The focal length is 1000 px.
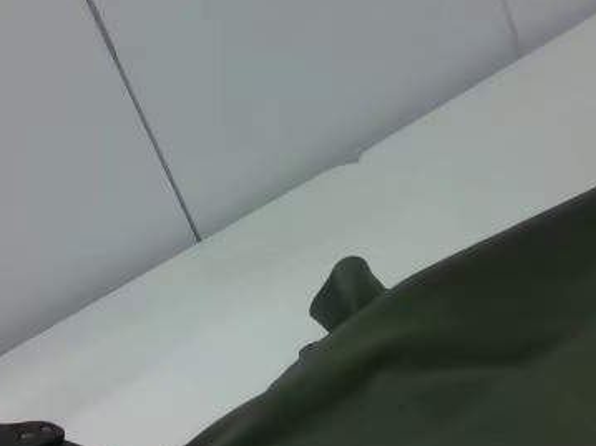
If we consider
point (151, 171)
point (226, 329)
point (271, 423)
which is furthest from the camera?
point (151, 171)

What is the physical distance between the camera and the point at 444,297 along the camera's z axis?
0.570 m

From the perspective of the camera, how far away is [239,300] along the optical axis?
0.731 meters

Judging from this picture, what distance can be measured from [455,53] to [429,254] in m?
0.394

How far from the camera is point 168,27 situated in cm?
87.9

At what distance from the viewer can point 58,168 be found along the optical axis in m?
0.858

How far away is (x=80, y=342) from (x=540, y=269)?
0.378 metres

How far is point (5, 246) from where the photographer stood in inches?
33.35

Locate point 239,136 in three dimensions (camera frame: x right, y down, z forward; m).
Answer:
(-0.054, -0.080, 0.927)

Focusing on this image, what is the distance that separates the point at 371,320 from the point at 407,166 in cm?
32.5

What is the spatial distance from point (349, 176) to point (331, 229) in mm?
116

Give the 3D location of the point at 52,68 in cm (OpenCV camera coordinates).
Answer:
(-20.8, -13.1, 84.0)

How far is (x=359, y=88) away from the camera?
0.974 metres

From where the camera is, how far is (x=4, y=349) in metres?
0.852

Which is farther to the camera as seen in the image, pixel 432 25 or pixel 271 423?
pixel 432 25

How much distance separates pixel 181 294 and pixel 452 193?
0.224 meters

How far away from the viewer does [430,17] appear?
39.15 inches

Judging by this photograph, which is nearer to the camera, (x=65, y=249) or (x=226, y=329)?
(x=226, y=329)

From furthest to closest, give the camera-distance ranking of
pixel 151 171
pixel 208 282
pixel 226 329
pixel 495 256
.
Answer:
1. pixel 151 171
2. pixel 208 282
3. pixel 226 329
4. pixel 495 256

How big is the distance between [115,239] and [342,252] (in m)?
0.247

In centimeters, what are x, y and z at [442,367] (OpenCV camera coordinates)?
(7.3, 7.3, 51.5)

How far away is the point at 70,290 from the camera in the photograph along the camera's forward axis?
87.3 cm
